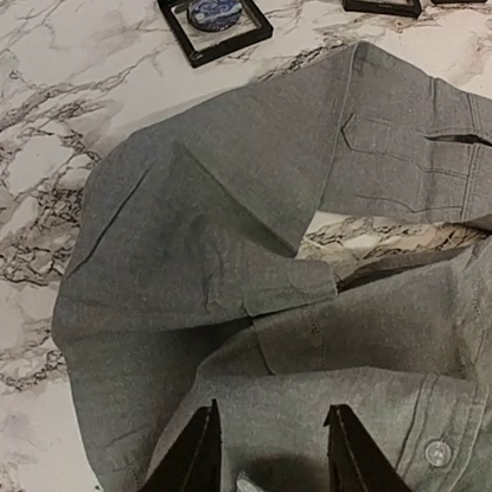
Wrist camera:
Suppose the image is mirrored across its vertical midline. Is the white button near <438, 453> then right or left of centre?
left
From the camera's perspective, if the gripper moves sideways to knock the white button near <438, 453> aside, is the gripper side closest to the white button near <438, 453> its left or right?
right
Which half of a mirrored copy of this photo contains the part of the garment near <485, 362>, left or right?
left
